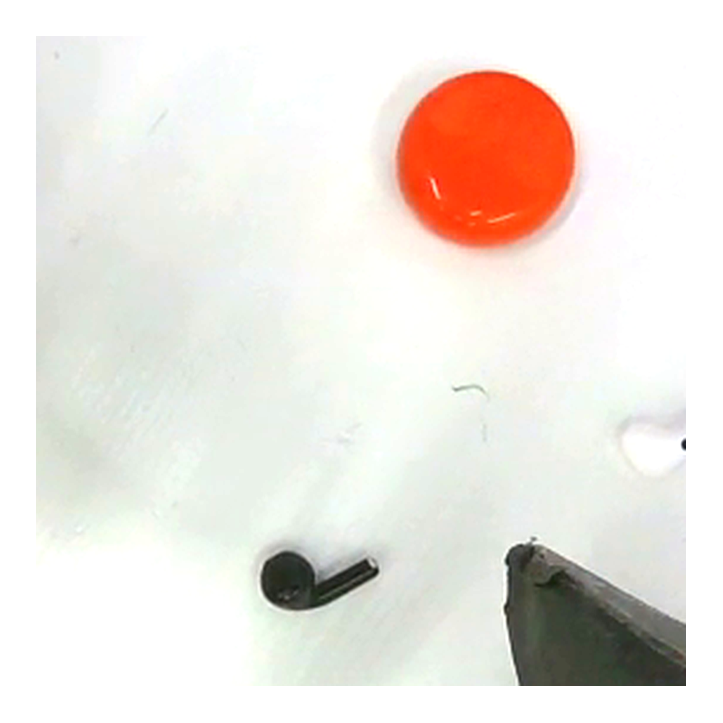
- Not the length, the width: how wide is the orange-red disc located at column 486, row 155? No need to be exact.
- 2 in
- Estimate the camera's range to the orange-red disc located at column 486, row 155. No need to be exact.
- 10 in
